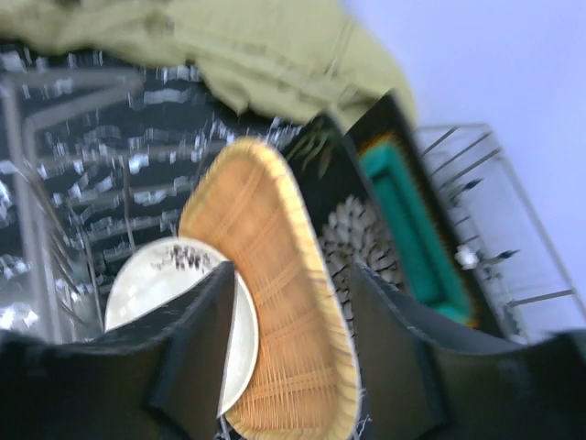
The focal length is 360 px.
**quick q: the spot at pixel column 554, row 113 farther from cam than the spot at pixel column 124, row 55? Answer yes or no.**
no

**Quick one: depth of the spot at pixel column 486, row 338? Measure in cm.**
7.3 cm

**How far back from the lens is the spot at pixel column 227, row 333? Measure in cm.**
13.0 cm

